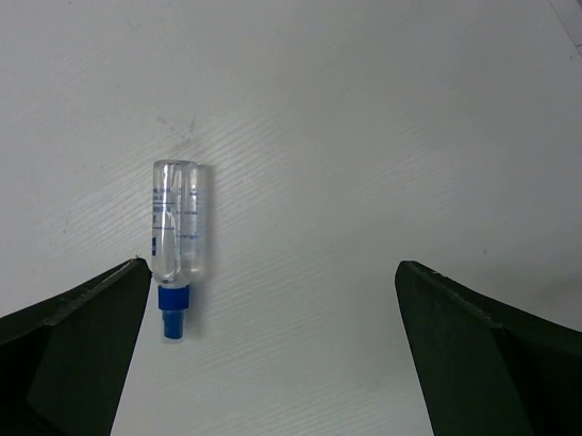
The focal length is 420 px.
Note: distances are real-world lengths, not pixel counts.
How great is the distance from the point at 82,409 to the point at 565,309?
0.276 metres

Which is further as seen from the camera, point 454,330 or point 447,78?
point 447,78

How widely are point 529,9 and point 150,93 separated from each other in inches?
10.49

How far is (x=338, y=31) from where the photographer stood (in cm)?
29.0

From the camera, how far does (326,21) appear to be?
0.291 metres

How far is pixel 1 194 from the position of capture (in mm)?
348

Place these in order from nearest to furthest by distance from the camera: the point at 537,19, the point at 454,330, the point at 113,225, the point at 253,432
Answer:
the point at 454,330 → the point at 537,19 → the point at 253,432 → the point at 113,225

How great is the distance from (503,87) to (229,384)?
277 millimetres

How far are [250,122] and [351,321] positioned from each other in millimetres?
158

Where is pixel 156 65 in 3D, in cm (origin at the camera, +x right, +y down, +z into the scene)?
(-10.4, -11.9, 31.7)

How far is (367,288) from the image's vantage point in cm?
28.9

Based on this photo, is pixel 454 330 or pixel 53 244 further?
pixel 53 244

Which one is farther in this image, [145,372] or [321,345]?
[145,372]

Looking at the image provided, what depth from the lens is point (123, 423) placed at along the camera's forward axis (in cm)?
32.7

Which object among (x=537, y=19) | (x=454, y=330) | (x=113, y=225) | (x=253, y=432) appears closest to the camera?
(x=454, y=330)

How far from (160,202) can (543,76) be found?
0.262m

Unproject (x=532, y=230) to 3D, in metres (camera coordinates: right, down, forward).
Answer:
(0.151, 0.008, 0.268)

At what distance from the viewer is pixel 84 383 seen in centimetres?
10.0

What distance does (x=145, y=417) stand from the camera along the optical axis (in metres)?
0.323

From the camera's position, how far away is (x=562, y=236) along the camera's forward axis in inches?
10.42

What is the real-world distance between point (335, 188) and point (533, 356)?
225 mm

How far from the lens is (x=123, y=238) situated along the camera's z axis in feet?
1.066

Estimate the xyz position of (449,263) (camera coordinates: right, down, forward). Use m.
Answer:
(0.103, 0.029, 0.278)
